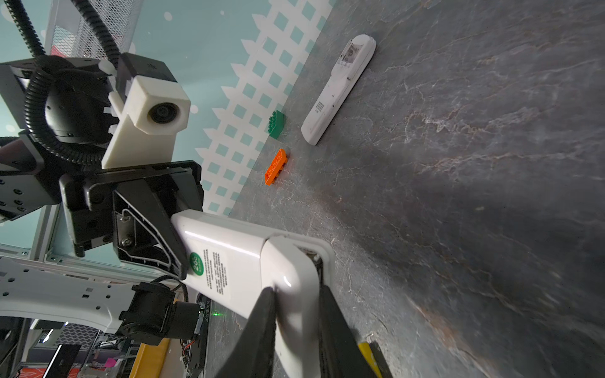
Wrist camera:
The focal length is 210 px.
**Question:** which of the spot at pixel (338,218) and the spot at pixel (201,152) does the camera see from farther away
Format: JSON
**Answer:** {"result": "spot at pixel (201,152)"}

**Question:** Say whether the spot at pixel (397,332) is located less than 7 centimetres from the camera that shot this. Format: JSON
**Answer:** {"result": false}

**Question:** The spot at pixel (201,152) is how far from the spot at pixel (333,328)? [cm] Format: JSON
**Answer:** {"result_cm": 63.8}

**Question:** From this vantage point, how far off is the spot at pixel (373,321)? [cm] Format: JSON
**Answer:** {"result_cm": 14.7}

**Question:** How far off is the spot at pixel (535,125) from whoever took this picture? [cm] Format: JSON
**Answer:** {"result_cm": 11.1}

